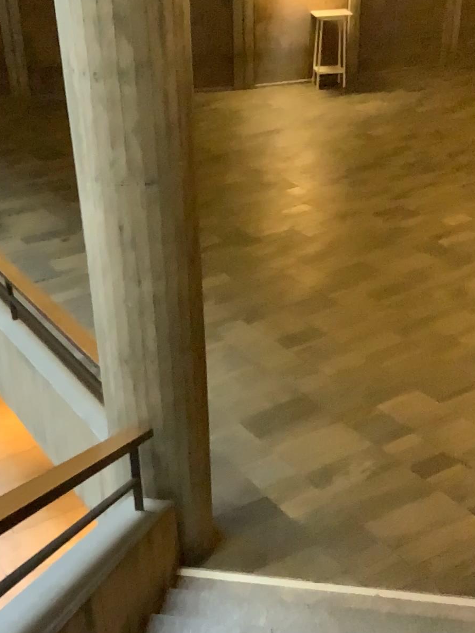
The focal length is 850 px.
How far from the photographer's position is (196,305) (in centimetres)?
409

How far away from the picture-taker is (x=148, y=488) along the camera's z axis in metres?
4.23

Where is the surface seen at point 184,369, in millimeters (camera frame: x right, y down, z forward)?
(-259, 257, 4117)

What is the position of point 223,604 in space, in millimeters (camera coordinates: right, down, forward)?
(-63, 1355, 3946)

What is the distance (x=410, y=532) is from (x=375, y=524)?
21 cm

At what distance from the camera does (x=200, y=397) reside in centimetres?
426

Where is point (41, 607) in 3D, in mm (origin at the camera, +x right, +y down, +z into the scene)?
(-622, 925, 2625)

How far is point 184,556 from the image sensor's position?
447cm

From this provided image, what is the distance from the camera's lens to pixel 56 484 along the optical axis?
2.68 metres

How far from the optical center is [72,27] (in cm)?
334

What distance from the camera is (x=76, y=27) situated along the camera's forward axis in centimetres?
333

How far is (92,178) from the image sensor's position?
3.65 metres

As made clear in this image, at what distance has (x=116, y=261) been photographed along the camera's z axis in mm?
3765
